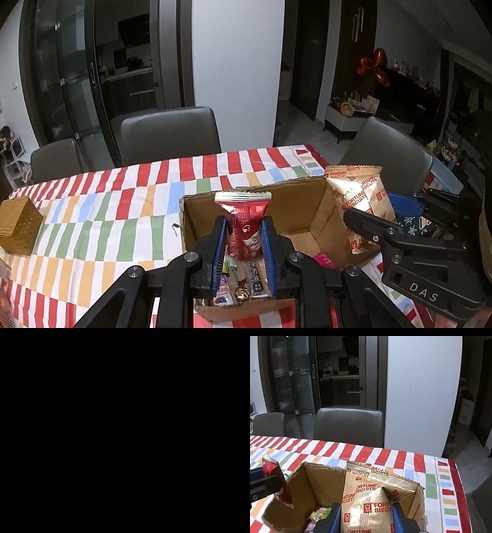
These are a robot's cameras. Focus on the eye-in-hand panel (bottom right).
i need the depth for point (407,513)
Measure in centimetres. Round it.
about 26 cm
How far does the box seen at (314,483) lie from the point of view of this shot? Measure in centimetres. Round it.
about 29 cm
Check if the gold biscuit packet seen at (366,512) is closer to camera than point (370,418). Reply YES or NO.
YES
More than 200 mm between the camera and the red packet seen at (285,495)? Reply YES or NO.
NO
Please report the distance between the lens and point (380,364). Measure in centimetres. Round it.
about 116 cm
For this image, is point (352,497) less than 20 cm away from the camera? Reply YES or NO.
YES
